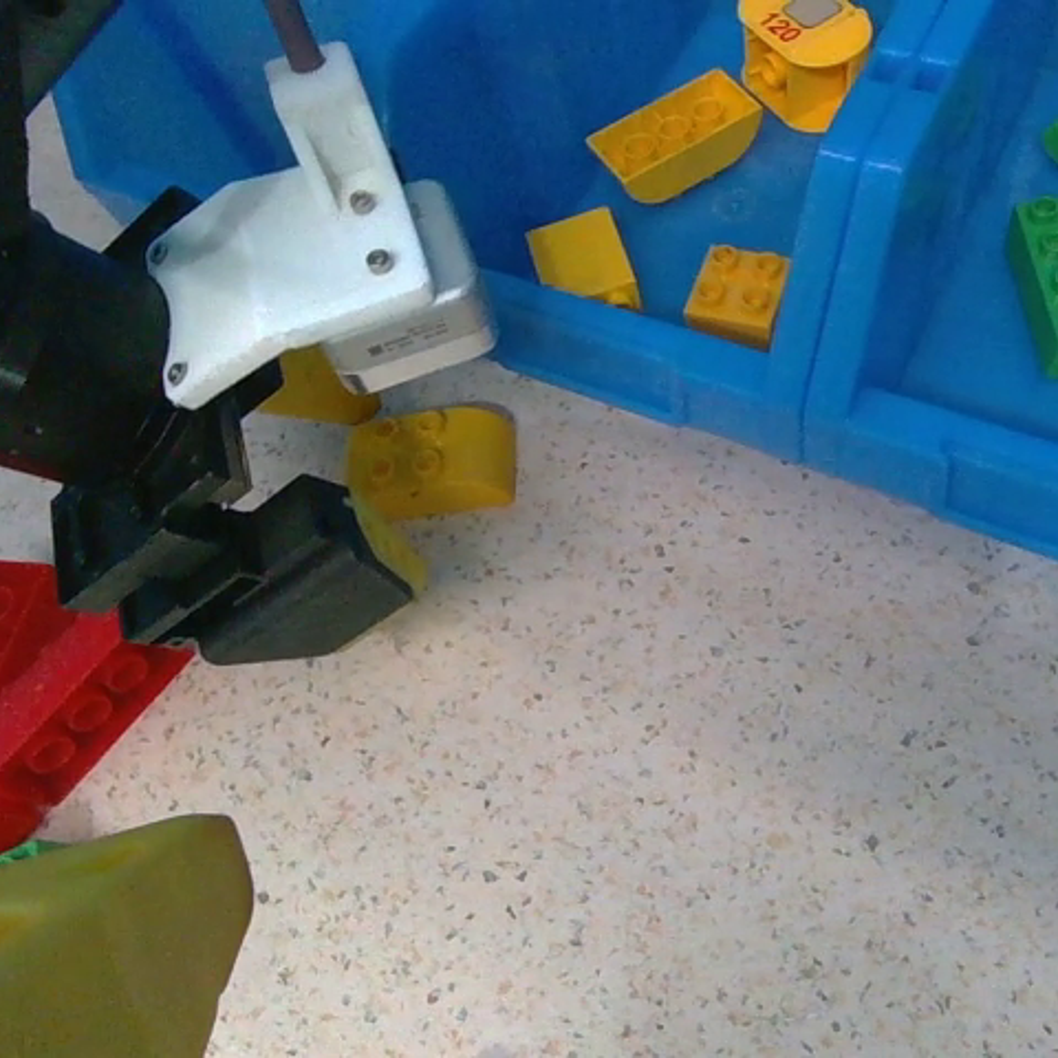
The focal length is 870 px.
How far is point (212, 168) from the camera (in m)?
0.369
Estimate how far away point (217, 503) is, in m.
0.212
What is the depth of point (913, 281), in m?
0.254
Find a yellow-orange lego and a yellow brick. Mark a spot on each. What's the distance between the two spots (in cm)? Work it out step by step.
Yellow-orange lego: at (737, 292), depth ≈ 29.6 cm
Yellow brick: at (693, 133), depth ≈ 33.9 cm
Difference across the image ≈ 7.6 cm
Depth difference = 33.9 − 29.6 = 4.3 cm
Total distance = √(difference across the image² + depth difference²) = √(7.6² + 4.3²) = 8.7 cm
